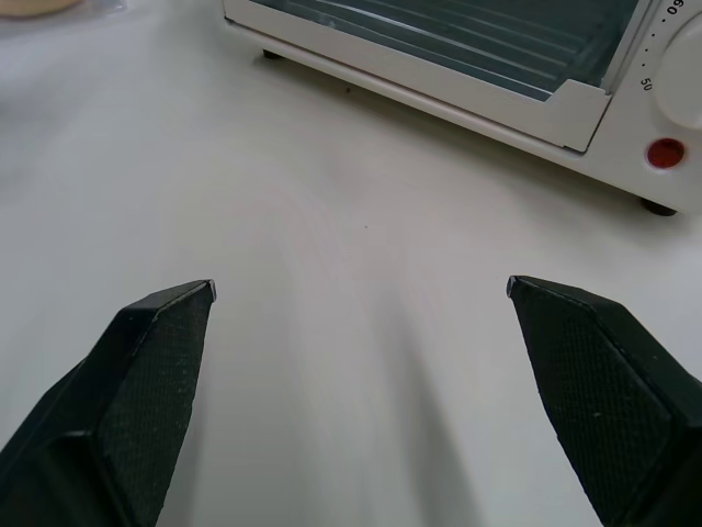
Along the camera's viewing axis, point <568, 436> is 3.0 in out.
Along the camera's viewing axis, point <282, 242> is 7.8 in out.
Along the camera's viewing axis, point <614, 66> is 6.6 in out.
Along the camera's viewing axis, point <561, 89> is 7.2 in out.
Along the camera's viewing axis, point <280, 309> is 6.8 in out.
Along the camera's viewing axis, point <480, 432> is 5.4 in out.
